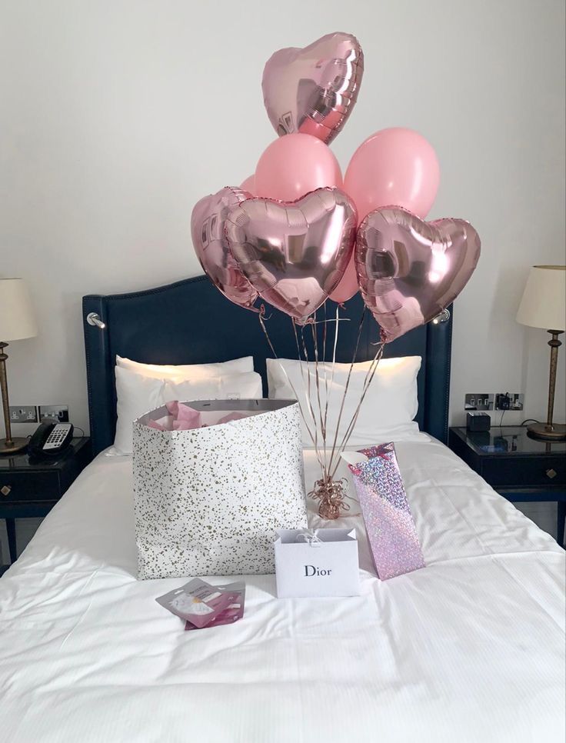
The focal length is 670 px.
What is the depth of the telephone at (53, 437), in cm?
270.5
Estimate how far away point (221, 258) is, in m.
1.757
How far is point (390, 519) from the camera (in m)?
1.596
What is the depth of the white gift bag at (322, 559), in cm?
147.5
